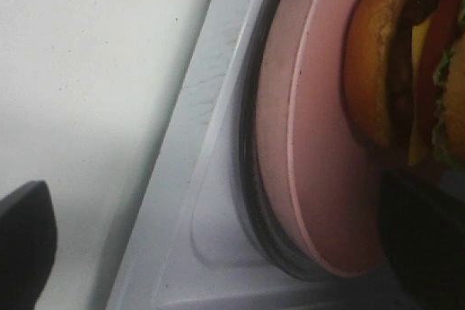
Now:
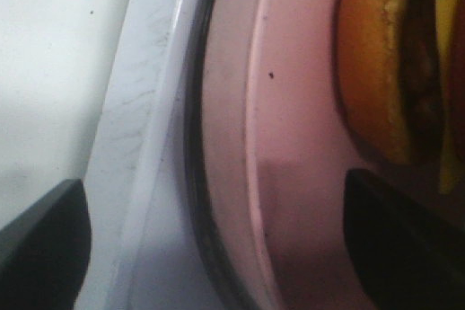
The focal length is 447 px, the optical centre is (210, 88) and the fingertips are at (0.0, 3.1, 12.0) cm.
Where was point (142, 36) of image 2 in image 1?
[216, 38]
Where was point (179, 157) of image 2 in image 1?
[234, 117]
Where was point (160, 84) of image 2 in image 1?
[229, 70]
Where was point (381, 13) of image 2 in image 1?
[377, 36]
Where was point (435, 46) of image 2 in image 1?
[410, 61]
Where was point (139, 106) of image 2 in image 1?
[212, 84]
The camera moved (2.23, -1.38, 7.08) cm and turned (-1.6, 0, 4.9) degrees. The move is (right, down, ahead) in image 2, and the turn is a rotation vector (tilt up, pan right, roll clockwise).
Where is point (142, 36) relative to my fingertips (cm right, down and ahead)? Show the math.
In image 1: (216, 38)
Lens distortion: small
Without the rotation = (216, 38) rotated by (1.6, 0, -4.9) degrees = (211, 25)
Disparity in x = 211 - 142 = 69 px
Pixels from centre = 211 - 210 = 1 px
Depth = (focal length · move right - pixels from centre · move ahead) / disparity = (447 · 2.23 - 1 · 7.08) / 69 = (996.81 - 7.08) / 69 = 989.73 / 69 = 14.3 cm
Right of the camera = (x - centre x) · depth / focal length = (142 - 210) · 14.3 / 447 = -2.2 cm
Down from the camera = (y - centre y) · depth / focal length = (36 - 88) · 14.3 / 447 = -1.7 cm
From the fingertips = (right, down, depth) - fingertips = (-2.2, -1.7, 14.3) - (0.0, 3.1, 12.0) = (-2.2, -4.8, 2.3) cm
Between the fingers? no
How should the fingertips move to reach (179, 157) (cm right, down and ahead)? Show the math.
In image 1: (234, 117)
Lens distortion: small
Without the rotation = (234, 117) rotated by (1.6, 0, -4.9) degrees = (236, 102)
Disparity in x = 236 - 179 = 57 px
Pixels from centre = 236 - 210 = 26 px
Depth = (focal length · move right - pixels from centre · move ahead) / disparity = (447 · 2.23 - 26 · 7.08) / 57 = (996.81 - 184.08) / 57 = 812.73 / 57 = 14.3 cm
Right of the camera = (x - centre x) · depth / focal length = (179 - 210) · 14.3 / 447 = -1.0 cm
Down from the camera = (y - centre y) · depth / focal length = (157 - 88) · 14.3 / 447 = 2.2 cm
From the fingertips = (right, down, depth) - fingertips = (-1.0, 2.2, 14.3) - (0.0, 3.1, 12.0) = (-1.0, -0.9, 2.3) cm
Between the fingers? no
